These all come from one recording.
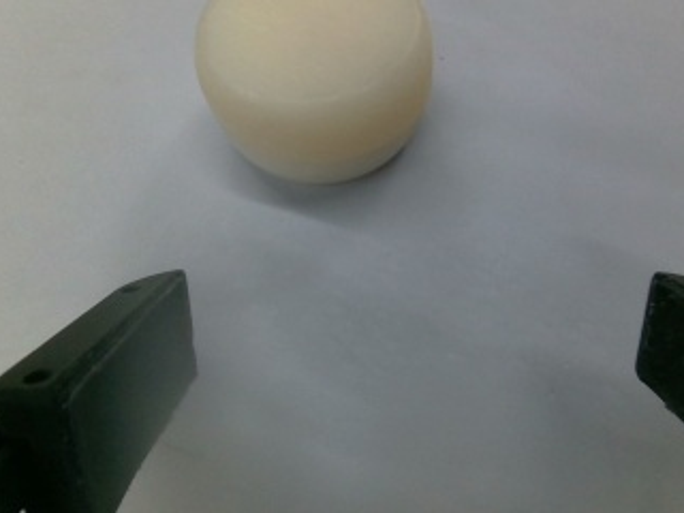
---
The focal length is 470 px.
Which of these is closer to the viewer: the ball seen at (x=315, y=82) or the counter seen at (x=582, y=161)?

the ball

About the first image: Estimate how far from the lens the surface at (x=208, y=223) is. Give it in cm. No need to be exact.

14 centimeters

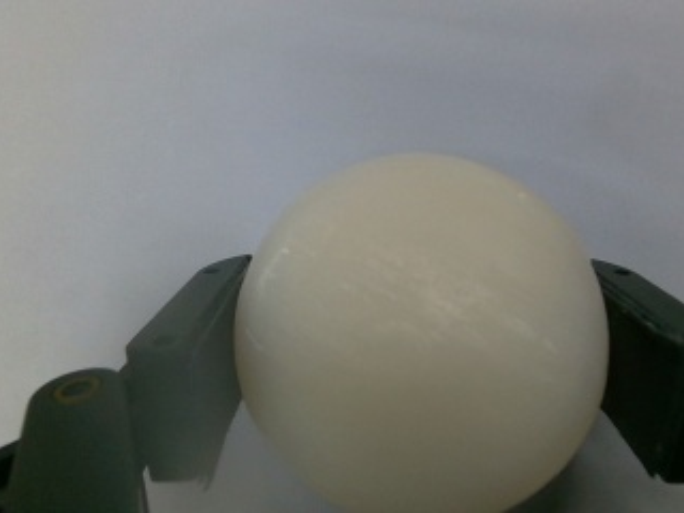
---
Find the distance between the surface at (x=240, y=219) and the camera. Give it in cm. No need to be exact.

13 centimeters

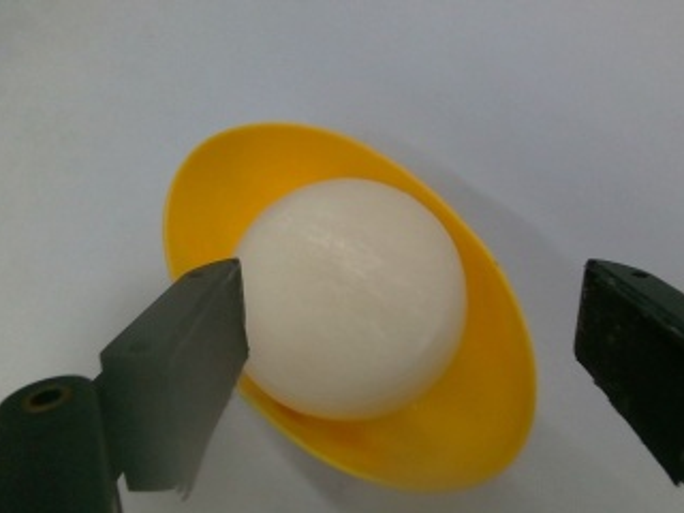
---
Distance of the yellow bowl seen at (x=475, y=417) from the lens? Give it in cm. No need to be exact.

12 centimeters

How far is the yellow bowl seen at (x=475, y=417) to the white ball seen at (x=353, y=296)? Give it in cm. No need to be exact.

5 centimeters

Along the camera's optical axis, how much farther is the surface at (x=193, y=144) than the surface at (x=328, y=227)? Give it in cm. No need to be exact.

12 centimeters

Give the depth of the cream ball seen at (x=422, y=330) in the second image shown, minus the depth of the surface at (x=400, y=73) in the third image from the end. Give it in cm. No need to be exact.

-5 centimeters

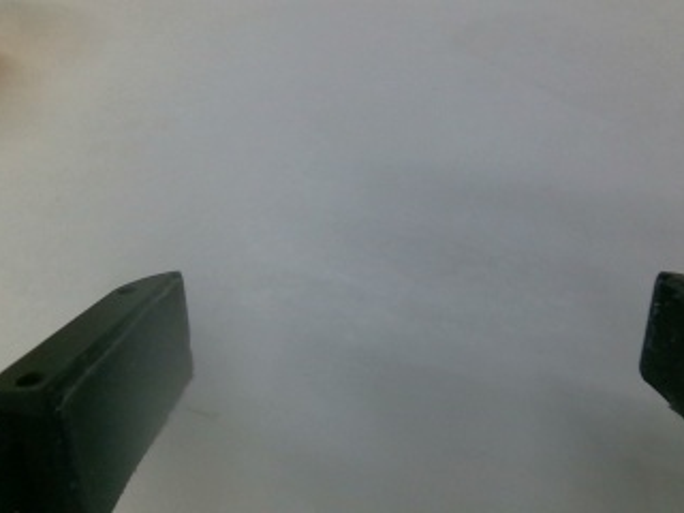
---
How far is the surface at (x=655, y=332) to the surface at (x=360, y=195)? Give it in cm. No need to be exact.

10 centimeters

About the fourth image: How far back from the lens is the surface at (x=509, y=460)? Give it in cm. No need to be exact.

11 centimeters

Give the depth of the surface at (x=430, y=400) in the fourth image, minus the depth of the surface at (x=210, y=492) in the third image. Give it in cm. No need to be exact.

-4 centimeters

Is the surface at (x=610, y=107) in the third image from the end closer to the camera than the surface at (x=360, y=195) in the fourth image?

yep

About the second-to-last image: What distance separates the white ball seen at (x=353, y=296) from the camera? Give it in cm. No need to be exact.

10 centimeters

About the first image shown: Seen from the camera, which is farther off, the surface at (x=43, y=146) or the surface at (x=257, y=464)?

the surface at (x=43, y=146)

